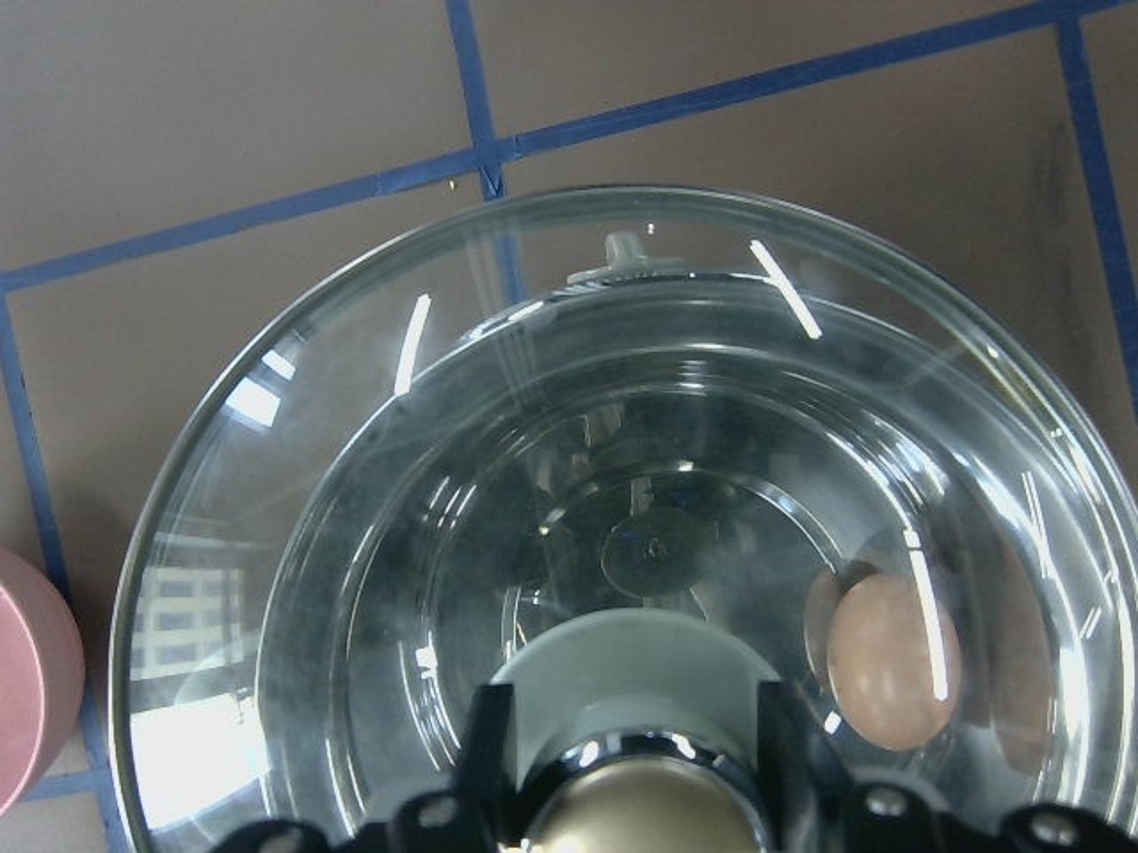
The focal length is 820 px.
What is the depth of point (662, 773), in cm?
13.0
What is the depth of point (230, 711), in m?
0.22
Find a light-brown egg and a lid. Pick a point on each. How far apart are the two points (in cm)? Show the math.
Light-brown egg: at (895, 670), depth ≈ 25.9 cm
Lid: at (733, 418), depth ≈ 27.0 cm
Offset across the image ≈ 9.4 cm
Depth offset = 27.0 − 25.9 = 1.1 cm
Straight-line distance = √(offset across the image² + depth offset²) = √(9.4² + 1.1²) = 9.5 cm
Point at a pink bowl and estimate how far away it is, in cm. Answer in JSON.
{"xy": [41, 653], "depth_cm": 33.3}
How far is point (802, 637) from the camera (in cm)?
28.3
